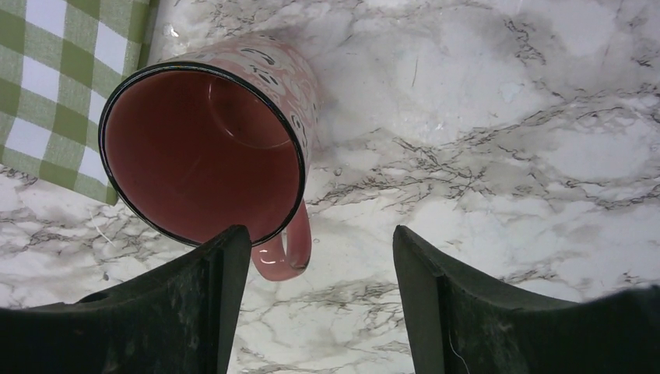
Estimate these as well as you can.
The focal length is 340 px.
In the gripper's forward direction, the gap from the tips to the cloth at column 71, row 40 measures 0.138 m.
To be in line with the cloth at column 71, row 40, the fingertips should slide 0.168 m left.
